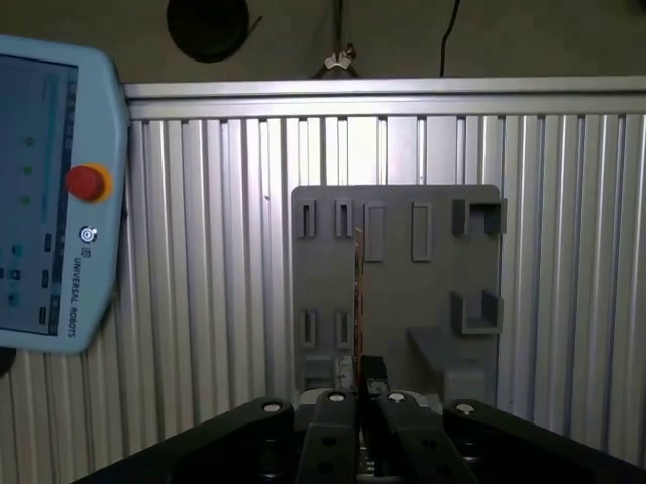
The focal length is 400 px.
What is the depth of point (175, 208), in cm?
40.7
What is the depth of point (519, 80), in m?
0.389
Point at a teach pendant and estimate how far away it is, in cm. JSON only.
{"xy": [45, 202], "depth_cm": 37.8}
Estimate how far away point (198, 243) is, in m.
0.409
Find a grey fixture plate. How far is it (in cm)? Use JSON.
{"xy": [424, 283], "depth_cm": 40.2}
